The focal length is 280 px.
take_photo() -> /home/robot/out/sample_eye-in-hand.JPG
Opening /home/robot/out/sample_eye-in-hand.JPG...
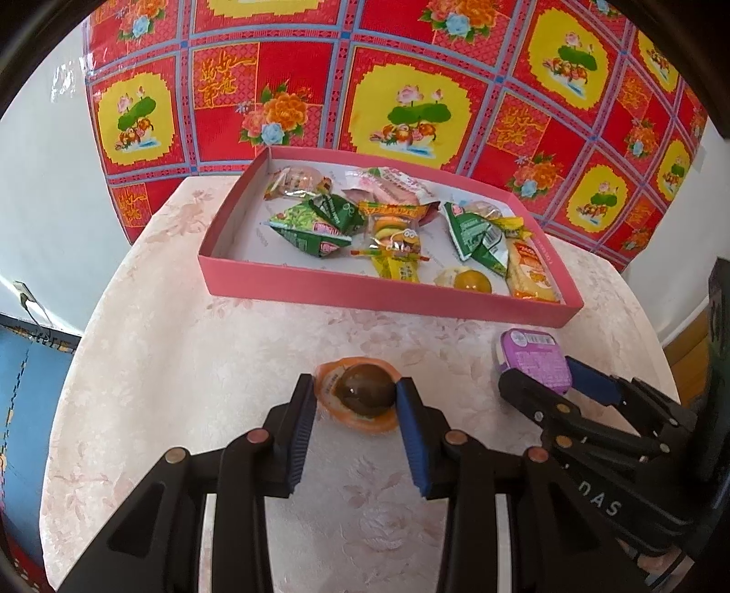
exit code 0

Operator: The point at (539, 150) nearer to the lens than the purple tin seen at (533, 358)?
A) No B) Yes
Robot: A
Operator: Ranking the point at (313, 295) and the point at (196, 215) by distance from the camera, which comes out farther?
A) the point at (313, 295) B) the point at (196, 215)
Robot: B
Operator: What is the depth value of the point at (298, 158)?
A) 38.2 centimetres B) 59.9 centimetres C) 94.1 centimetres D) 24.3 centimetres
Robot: D
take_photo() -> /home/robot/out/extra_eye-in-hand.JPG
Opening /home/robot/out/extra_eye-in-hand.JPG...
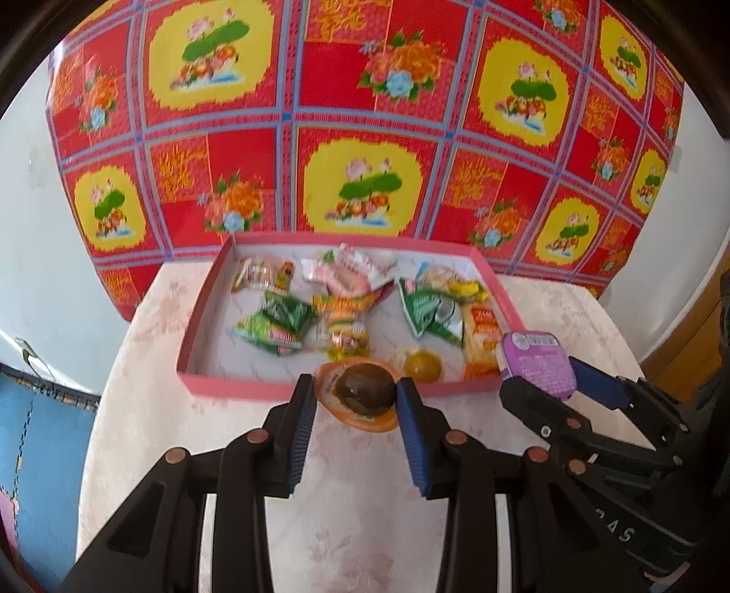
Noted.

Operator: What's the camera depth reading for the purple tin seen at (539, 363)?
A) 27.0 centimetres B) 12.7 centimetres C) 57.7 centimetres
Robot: B
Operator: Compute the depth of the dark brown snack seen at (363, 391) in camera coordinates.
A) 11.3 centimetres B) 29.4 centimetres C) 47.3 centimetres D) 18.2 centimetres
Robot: A
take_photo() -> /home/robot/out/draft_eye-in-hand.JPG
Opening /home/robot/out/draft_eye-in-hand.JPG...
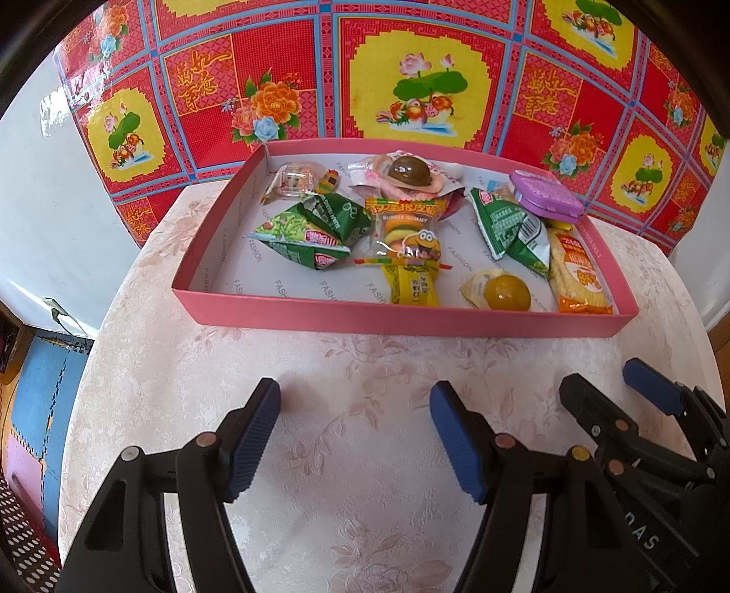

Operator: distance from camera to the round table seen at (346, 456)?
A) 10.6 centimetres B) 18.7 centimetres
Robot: A
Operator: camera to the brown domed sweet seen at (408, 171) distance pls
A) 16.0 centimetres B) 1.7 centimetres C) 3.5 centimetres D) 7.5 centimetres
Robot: A
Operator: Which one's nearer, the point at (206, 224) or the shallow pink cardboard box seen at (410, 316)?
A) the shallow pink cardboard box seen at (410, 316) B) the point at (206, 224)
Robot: A
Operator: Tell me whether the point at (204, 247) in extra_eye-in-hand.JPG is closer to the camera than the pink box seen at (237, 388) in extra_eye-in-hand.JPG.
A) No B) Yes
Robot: A
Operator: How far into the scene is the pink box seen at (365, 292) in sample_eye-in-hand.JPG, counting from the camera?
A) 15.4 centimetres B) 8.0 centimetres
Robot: A
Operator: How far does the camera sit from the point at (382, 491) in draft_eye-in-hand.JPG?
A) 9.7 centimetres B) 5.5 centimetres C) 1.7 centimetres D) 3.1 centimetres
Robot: A
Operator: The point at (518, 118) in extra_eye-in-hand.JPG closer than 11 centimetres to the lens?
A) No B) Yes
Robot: A
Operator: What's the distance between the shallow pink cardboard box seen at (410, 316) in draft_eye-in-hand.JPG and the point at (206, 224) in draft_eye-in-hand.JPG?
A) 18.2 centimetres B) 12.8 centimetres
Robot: B
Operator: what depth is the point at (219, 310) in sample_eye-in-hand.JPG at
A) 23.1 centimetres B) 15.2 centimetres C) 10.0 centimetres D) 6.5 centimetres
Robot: B
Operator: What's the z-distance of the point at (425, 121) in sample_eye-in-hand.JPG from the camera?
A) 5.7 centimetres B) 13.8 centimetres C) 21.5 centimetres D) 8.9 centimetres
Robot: C
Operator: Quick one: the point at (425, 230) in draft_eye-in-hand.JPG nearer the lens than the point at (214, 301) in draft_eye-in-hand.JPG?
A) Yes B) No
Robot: B
